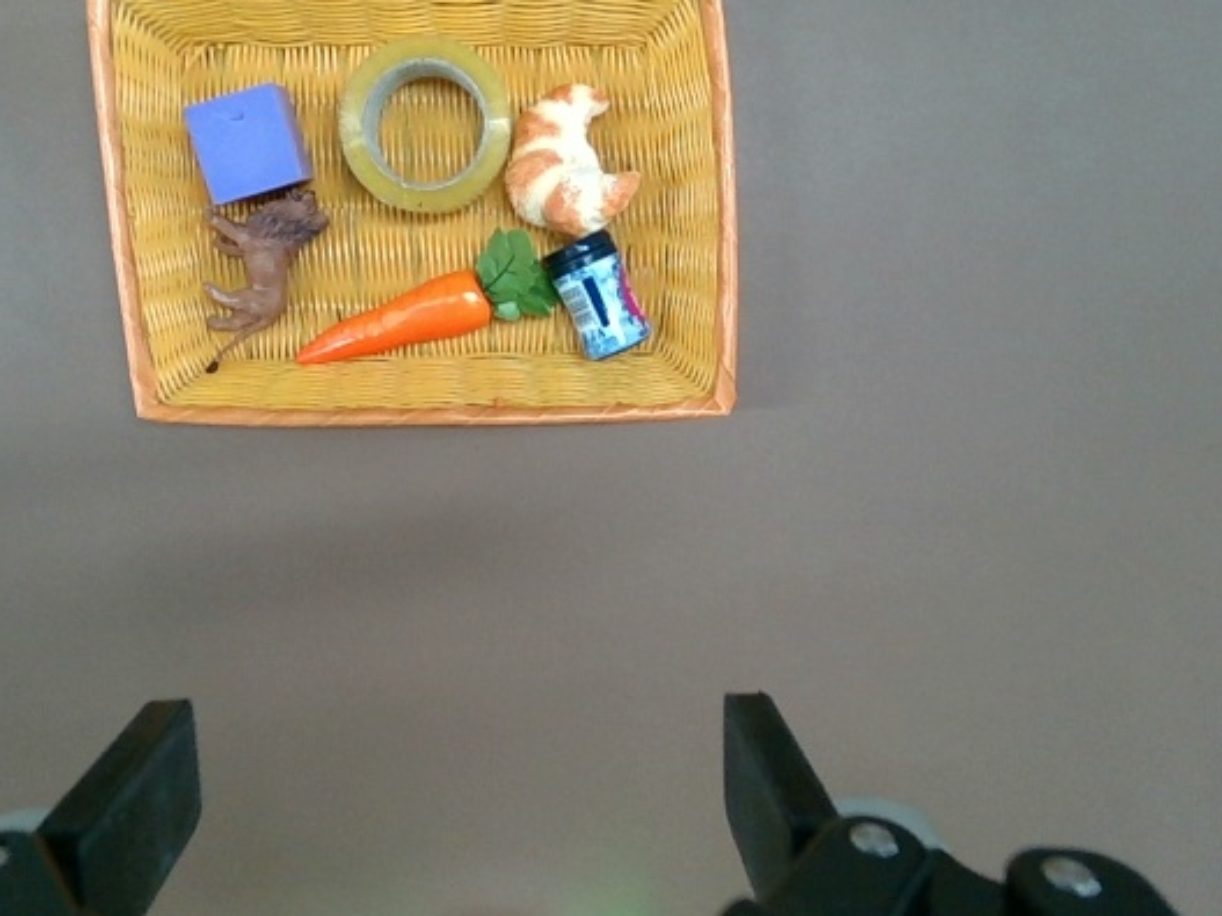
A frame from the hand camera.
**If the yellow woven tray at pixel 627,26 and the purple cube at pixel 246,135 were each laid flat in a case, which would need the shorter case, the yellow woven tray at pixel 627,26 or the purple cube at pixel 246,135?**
the purple cube

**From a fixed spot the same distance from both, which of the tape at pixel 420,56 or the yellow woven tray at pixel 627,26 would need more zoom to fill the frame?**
the tape

